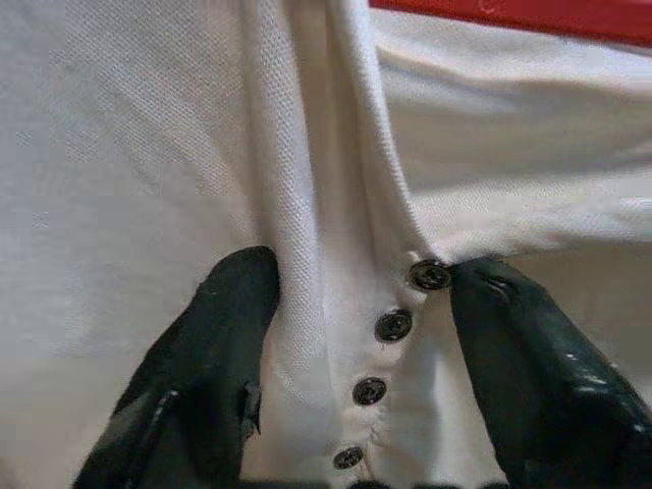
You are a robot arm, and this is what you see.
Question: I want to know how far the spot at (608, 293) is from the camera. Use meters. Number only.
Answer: 0.102

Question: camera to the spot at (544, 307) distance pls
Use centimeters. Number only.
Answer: 6.9

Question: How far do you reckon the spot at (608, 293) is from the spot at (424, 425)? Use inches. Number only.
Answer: 2.5

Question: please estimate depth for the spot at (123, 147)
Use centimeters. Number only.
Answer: 9.4

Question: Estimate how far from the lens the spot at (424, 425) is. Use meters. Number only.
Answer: 0.125

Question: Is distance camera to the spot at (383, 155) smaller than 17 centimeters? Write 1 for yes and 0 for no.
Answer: 1

